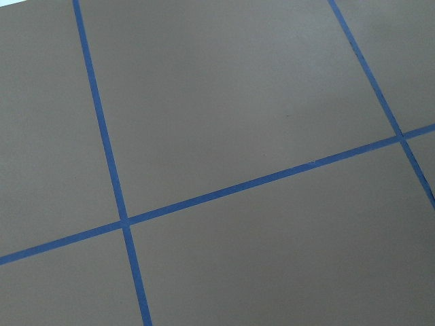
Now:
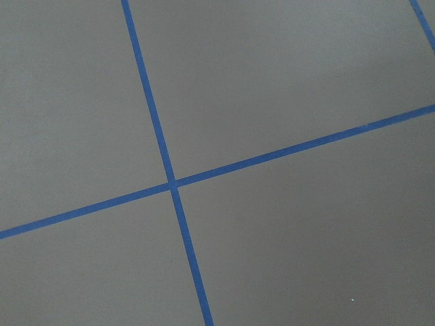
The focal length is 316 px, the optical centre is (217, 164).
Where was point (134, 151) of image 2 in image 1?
[87, 189]
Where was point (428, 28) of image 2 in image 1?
[369, 71]
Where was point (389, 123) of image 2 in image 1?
[335, 160]
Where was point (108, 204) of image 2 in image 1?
[58, 243]
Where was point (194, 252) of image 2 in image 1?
[144, 292]
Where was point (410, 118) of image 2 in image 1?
[354, 155]
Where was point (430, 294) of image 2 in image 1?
out of view
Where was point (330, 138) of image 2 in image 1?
[279, 174]
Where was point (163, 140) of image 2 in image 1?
[116, 178]
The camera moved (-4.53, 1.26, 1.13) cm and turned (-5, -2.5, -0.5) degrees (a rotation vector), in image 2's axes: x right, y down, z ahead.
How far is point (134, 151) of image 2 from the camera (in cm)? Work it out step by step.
In image 1: (87, 189)
Lens distortion: small
Without the rotation = (87, 189) rotated by (5, 2.5, 0.5) degrees = (103, 160)
Shift in x = 103 - 134 = -31 px
Pixels from centre = 103 - 217 = -114 px
Depth = (focal length * move right - pixels from centre * move ahead) / shift = (316 * (-4.53) - (-114) * 1.13) / (-31) = (-1431.48 - (-128.82)) / (-31) = -1302.66 / (-31) = 42.0 cm
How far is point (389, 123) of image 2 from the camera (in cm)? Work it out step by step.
In image 1: (335, 160)
Lens distortion: small
Without the rotation = (335, 160) rotated by (5, 2.5, 0.5) degrees = (352, 133)
Shift in x = 352 - 389 = -37 px
Pixels from centre = 352 - 217 = 135 px
Depth = (focal length * move right - pixels from centre * move ahead) / shift = (316 * (-4.53) - 135 * 1.13) / (-37) = (-1431.48 - 152.55) / (-37) = -1584.03 / (-37) = 42.8 cm
